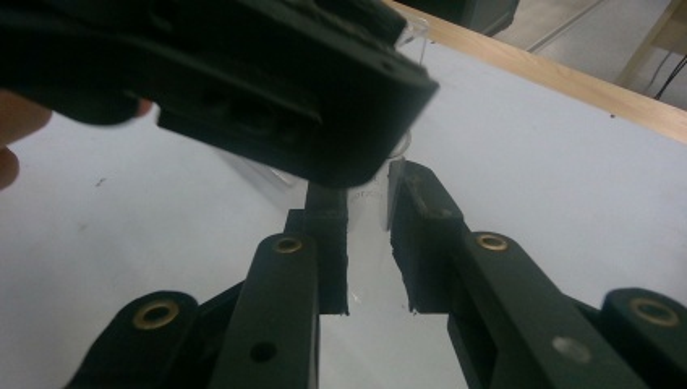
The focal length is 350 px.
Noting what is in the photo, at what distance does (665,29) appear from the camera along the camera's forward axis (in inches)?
44.38

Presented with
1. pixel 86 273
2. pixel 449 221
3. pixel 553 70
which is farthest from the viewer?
pixel 553 70

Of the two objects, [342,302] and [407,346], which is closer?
[342,302]

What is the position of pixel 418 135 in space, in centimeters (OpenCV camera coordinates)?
(6.5, -5.0, 30.2)

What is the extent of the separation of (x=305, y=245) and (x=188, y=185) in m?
0.215

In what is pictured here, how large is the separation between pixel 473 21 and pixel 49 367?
5.568 ft

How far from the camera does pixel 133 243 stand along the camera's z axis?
22.7 centimetres

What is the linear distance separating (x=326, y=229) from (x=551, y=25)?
8.130 feet

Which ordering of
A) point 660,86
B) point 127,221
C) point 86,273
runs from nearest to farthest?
point 86,273, point 127,221, point 660,86

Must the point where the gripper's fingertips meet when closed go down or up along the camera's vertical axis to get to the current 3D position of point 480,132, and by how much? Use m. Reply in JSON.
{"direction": "up", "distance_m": 0.061}

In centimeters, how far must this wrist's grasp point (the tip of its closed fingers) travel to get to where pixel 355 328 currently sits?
10.8

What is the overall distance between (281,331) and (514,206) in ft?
0.790

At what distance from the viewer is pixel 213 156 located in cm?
28.0

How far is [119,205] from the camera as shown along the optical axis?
0.809 ft

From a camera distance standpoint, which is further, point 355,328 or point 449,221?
point 355,328

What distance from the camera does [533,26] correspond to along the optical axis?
78.01 inches

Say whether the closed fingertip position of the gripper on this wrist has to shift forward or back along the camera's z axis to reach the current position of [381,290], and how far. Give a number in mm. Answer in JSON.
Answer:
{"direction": "forward", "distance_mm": 98}

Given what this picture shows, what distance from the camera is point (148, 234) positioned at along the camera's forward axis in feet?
0.761

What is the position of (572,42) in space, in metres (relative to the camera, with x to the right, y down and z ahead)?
(1.234, -0.813, 1.878)

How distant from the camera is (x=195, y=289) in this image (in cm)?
20.8

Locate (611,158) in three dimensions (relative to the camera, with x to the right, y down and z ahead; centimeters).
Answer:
(22.2, -3.0, 28.8)

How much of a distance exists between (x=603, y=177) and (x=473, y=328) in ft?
0.890

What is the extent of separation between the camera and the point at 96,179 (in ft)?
0.858

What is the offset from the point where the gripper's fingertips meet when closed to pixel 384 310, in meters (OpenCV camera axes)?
(0.015, 0.060, 0.090)

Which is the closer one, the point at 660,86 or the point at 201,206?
the point at 201,206

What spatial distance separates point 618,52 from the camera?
1816 mm

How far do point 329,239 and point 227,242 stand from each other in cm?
16.7
